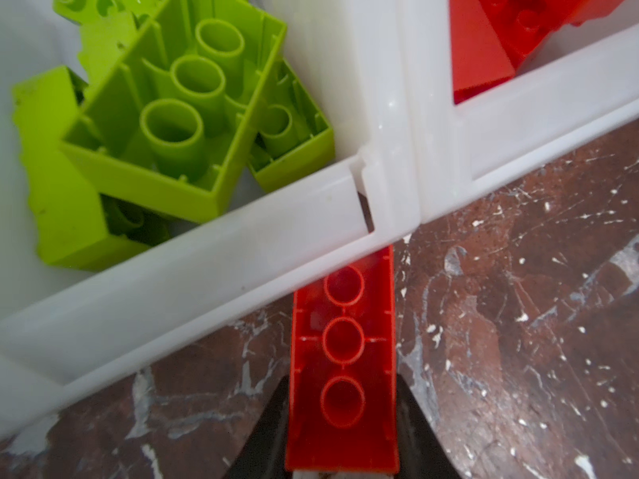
The spot at pixel x=436, y=26 and the spot at pixel x=220, y=349: which one is nearer to the camera? Tell me briefly. -> The spot at pixel x=436, y=26.
From where the camera sits, does the spot at pixel x=592, y=293 lie nearer than the spot at pixel x=417, y=429? -> no
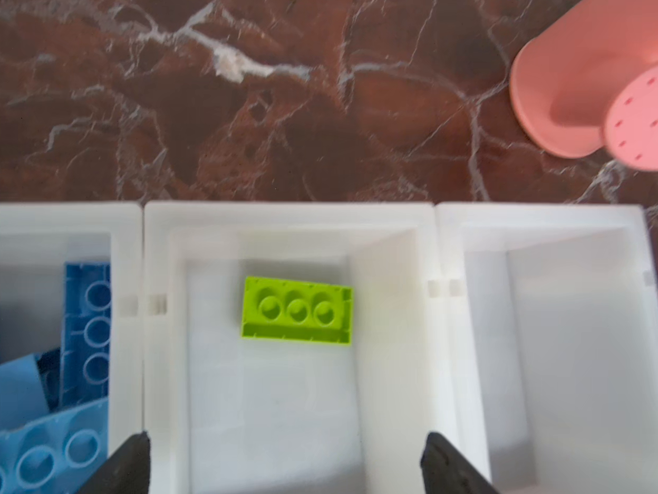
The spot at pixel x=75, y=235 and the spot at pixel x=380, y=124: which one is nearer to the camera? Tell me briefly. -> The spot at pixel x=75, y=235.
From where the camera sits, does the spot at pixel x=210, y=125 lie nearer than the spot at pixel x=439, y=102? -> yes
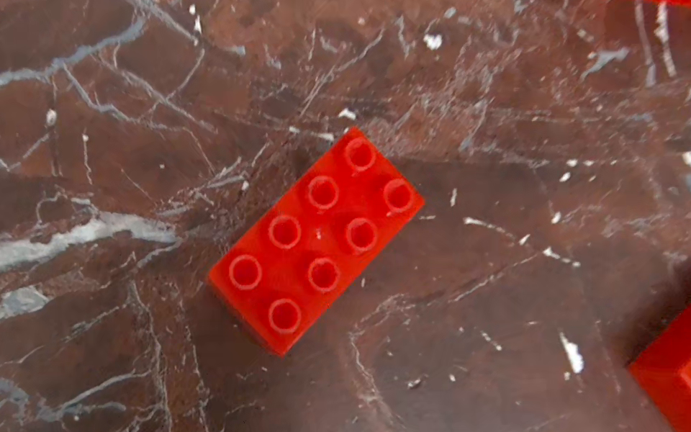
The spot at pixel x=476, y=126 and the spot at pixel x=306, y=232: which one is nearer to the camera? Tell me briefly. -> The spot at pixel x=306, y=232.
From where the camera sits, does the spot at pixel x=412, y=419 lie nearer than the spot at pixel x=466, y=79? -> yes
